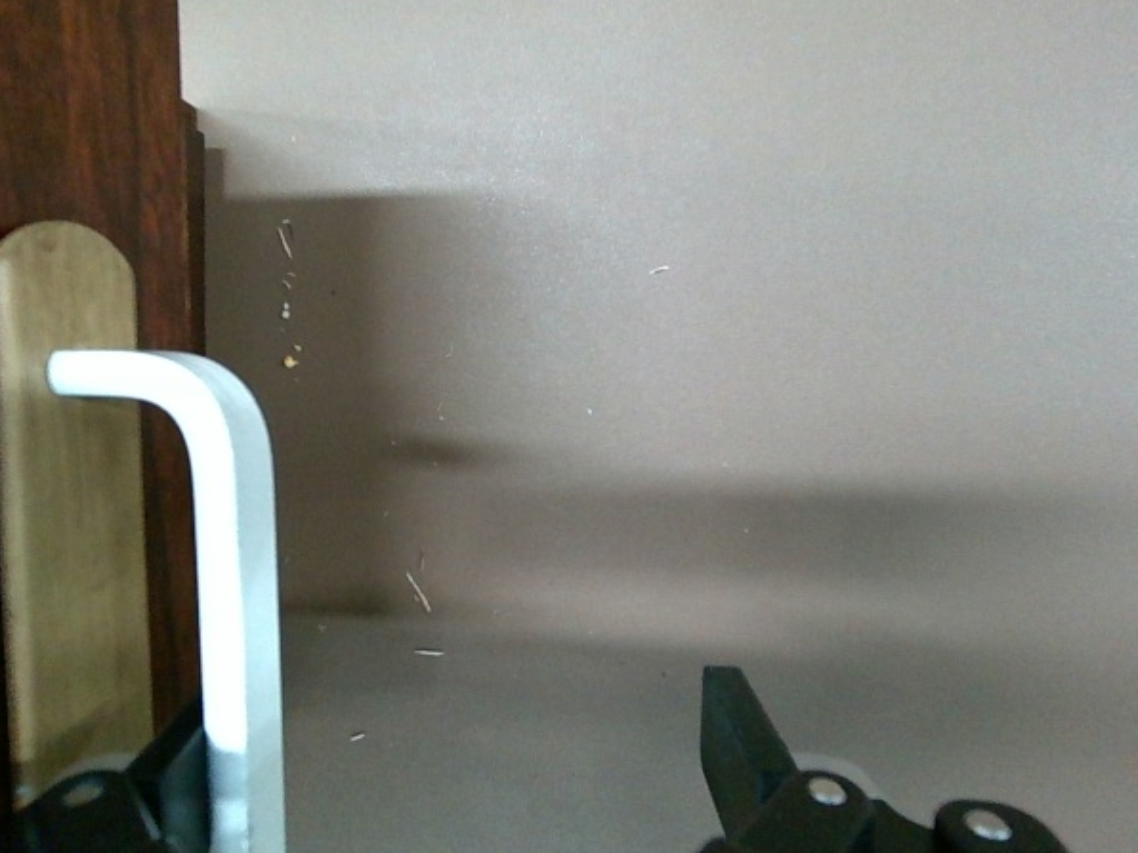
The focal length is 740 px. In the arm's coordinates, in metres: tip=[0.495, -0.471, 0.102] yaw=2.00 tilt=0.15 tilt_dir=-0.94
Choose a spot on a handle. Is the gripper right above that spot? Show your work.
Handle: at (230, 586)
Going straight down, the gripper lands at: (550, 535)
Offset right in the image ≈ -0.030 m
Offset up in the image ≈ 0.039 m (measured in the arm's xy plane; from this camera angle, the point appears below the landing spot)
Image right, in the arm's axes = (cos(yaw), sin(yaw)) = (cos(2.00), sin(2.00)) = (-0.416, 0.909)
Image up, in the arm's axes = (-sin(yaw), cos(yaw)) = (-0.909, -0.416)
Move = offset right × image right + offset up × image up = -0.030 × (-0.416, 0.909) + 0.039 × (-0.909, -0.416) = (-0.023, -0.043) m
New position = tip + move = (0.495, -0.471) + (-0.023, -0.043) = (0.472, -0.514) m
Length of the move = √((-0.023)² + (-0.043)²) = 0.049 m
Lined up (within 0.02 m)? 0.049 ≥ 0.02, so no
